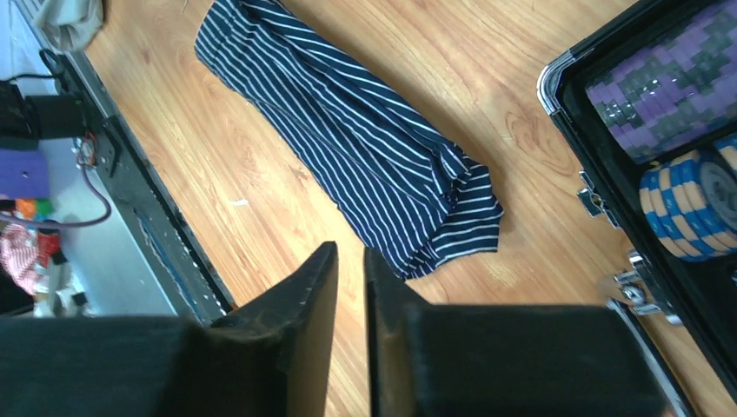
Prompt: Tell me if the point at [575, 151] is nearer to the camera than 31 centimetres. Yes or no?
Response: Yes

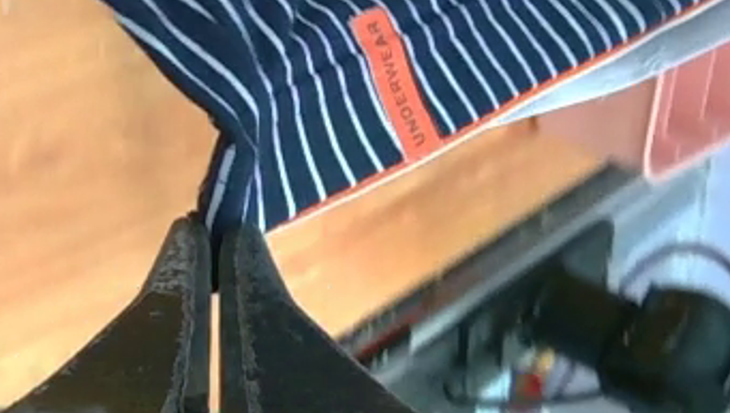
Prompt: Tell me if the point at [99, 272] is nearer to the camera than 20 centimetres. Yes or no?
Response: No

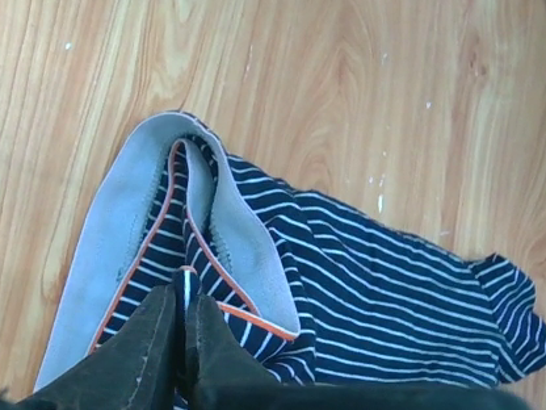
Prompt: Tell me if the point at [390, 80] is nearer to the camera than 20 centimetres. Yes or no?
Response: No

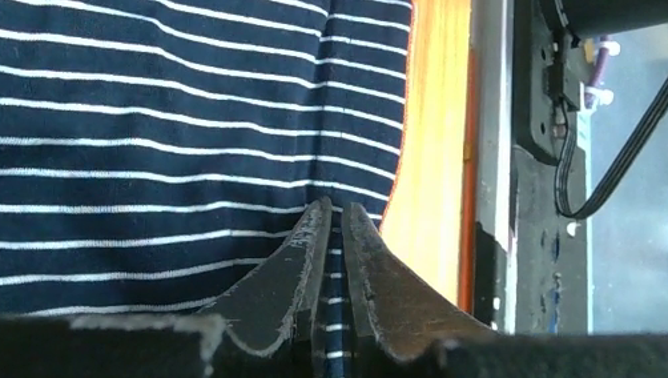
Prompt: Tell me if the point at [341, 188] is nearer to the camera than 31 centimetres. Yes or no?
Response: Yes

